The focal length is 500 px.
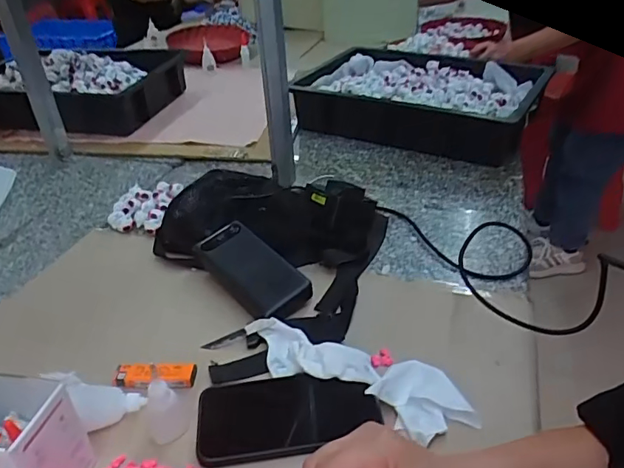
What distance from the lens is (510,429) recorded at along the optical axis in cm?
54.0

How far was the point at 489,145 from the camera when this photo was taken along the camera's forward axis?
880 mm

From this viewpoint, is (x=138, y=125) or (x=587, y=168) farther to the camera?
(x=587, y=168)

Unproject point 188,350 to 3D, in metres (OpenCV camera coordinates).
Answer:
(-0.159, 0.150, 0.652)

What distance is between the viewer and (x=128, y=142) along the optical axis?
3.329ft

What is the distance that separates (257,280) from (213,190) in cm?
15.3

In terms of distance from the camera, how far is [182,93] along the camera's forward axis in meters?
1.22

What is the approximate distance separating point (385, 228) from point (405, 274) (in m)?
0.10

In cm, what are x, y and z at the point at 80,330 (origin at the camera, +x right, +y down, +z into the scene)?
(-30.0, 12.5, 65.6)

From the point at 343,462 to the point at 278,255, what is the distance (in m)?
0.34

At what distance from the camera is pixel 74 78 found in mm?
1103

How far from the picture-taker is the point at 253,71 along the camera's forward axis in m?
1.42

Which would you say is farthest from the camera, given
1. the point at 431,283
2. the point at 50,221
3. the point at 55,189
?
the point at 55,189

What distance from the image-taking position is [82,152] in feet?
3.24

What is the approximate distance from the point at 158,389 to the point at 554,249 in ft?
5.39

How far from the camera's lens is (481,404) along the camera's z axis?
0.54 m

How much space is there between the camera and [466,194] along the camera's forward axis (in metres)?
0.79

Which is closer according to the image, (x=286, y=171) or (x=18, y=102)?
(x=286, y=171)

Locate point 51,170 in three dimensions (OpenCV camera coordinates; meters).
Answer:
(-0.489, -0.120, 0.947)

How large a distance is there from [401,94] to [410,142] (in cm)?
13.0

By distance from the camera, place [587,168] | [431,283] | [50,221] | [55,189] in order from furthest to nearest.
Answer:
[587,168]
[55,189]
[50,221]
[431,283]

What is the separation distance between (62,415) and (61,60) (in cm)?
98.0

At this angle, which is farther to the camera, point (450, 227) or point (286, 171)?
point (286, 171)
